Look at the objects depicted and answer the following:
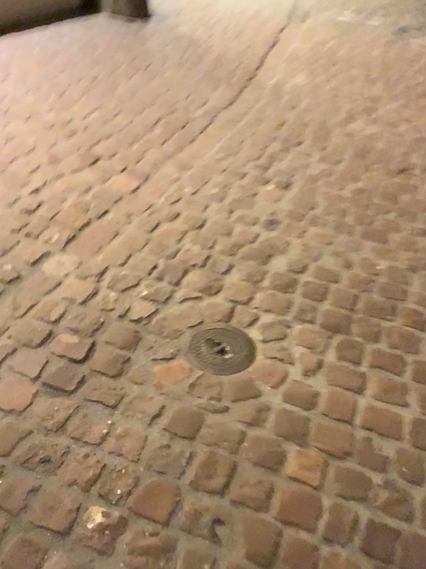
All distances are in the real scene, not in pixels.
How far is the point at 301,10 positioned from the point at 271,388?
3.92m

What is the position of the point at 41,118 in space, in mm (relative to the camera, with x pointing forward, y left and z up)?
(2734, 741, 713)

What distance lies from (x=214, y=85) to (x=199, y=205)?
1214 mm

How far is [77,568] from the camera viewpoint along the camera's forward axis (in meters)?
1.24

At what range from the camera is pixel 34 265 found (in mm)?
1981

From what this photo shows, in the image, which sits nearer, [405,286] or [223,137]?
[405,286]

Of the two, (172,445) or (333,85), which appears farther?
(333,85)

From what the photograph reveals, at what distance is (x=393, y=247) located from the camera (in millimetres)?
2265

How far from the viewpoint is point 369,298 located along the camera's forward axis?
2.01 meters

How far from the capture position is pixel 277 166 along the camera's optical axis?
2.68 meters

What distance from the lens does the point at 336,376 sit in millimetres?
1723

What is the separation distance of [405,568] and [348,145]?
2037 millimetres

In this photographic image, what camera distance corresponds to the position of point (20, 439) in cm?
147

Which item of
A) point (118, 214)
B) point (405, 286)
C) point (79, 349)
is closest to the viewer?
point (79, 349)

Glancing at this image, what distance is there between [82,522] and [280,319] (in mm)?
839

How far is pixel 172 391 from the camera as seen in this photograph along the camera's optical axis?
1.63m

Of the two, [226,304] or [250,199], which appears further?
[250,199]

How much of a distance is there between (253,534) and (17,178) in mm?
1593

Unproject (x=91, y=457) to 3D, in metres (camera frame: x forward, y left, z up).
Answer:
(1.45, 0.28, -0.39)

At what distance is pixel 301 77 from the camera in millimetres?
3596

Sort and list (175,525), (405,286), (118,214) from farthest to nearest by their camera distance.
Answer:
(118,214) > (405,286) > (175,525)

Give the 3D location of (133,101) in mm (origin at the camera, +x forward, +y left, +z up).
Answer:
(3024, 379, 877)

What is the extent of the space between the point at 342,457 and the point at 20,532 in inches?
29.2
